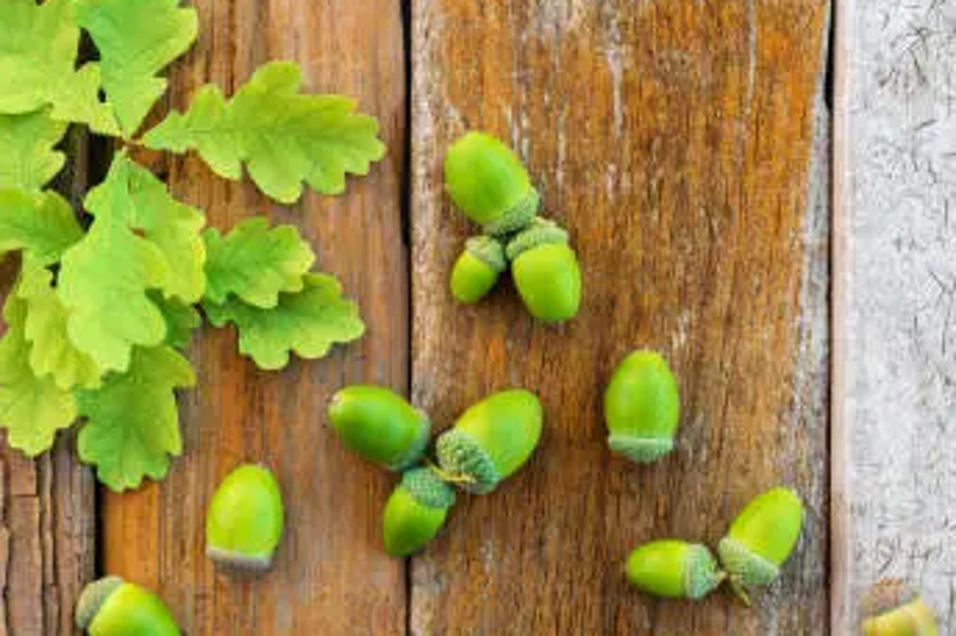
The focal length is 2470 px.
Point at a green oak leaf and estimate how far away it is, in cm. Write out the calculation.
Position in the image: (273, 134)
Endpoints: (151, 129), (384, 148)
Apparent size = √((384 - 151)² + (148 - 129)²) = 234 px
Physical size ≈ 5.2 cm
Depth = focal length · physical size / apparent size = 2470 · 5.2 / 234 = 54.9 cm
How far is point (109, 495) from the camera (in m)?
0.561
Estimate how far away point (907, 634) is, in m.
0.545
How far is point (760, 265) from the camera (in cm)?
56.2
